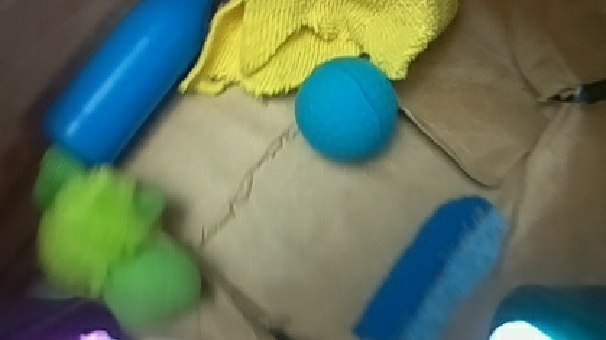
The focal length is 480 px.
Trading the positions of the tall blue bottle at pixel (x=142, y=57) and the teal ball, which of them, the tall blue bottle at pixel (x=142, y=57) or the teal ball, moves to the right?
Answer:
the tall blue bottle
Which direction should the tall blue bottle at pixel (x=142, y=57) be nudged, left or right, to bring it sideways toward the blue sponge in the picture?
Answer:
right
